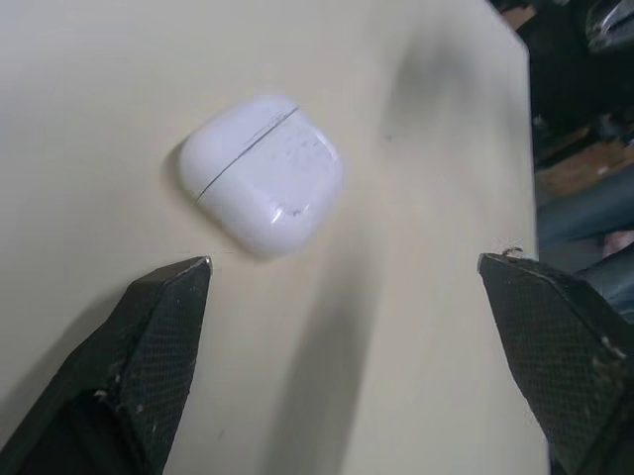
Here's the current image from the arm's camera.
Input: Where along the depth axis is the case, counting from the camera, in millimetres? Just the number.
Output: 104
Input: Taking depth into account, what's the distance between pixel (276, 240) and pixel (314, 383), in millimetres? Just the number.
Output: 41
